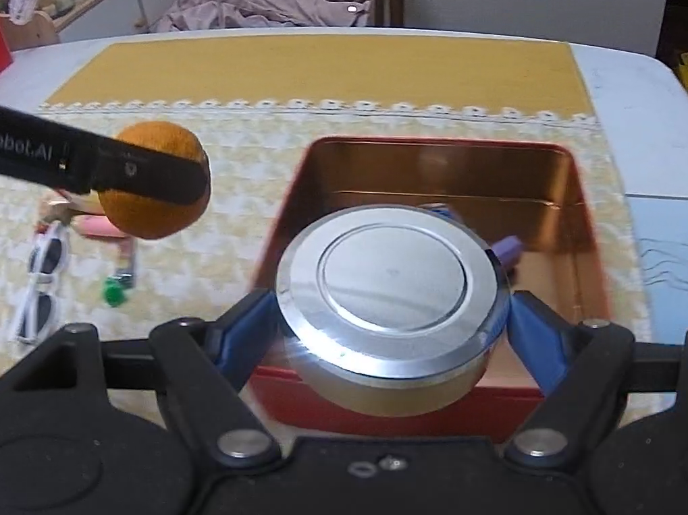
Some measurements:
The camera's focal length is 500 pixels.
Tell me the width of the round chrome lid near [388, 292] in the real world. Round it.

6 cm

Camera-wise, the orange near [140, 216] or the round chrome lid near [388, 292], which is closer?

The round chrome lid

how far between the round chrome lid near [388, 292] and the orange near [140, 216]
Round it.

12 cm

